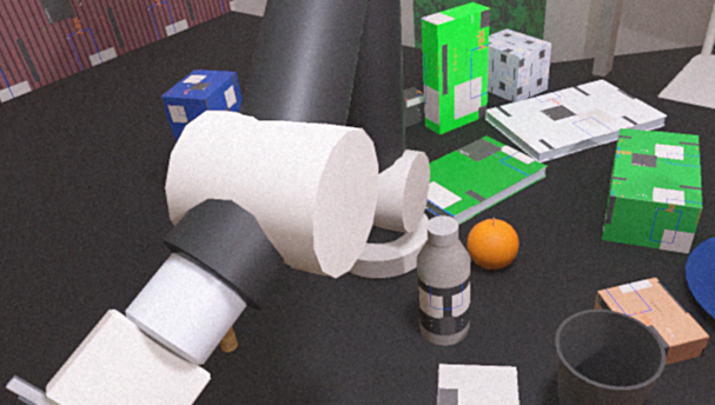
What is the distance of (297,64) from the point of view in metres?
0.397

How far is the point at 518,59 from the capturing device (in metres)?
1.014

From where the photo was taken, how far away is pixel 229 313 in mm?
358

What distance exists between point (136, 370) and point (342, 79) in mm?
224

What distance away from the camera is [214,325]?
1.153 ft

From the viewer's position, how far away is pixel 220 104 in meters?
0.791

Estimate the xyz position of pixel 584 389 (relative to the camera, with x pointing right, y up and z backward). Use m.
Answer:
(0.185, -0.151, -0.471)

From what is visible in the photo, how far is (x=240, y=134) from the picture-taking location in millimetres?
370

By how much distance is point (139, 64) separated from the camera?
54.77 inches

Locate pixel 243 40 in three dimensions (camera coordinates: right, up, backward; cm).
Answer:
(-26.9, 38.3, -145.6)

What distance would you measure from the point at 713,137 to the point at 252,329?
747 millimetres

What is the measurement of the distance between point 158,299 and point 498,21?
2.611 metres

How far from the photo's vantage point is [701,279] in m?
0.643

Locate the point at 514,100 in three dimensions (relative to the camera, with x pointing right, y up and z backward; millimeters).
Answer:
(279, 181, -1061)

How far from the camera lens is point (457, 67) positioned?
94.9 centimetres
